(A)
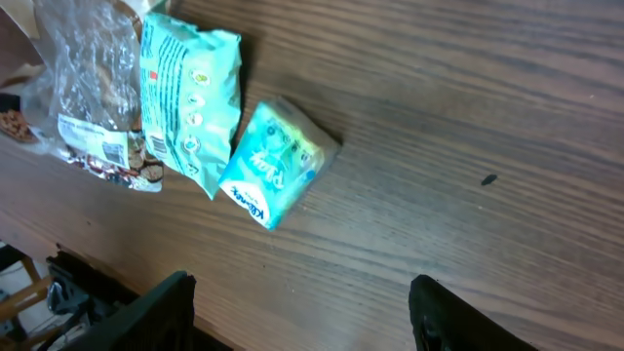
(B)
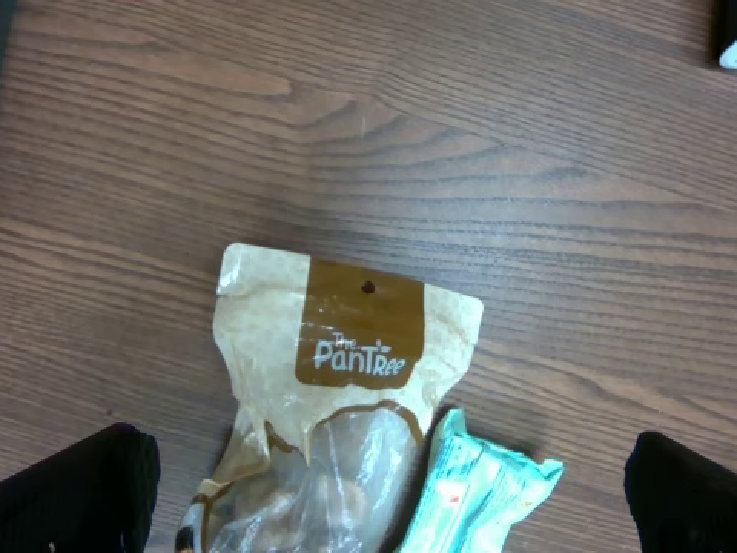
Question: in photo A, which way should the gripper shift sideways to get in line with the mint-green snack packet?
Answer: Left.

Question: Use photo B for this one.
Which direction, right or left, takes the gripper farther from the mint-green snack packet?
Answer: Left.

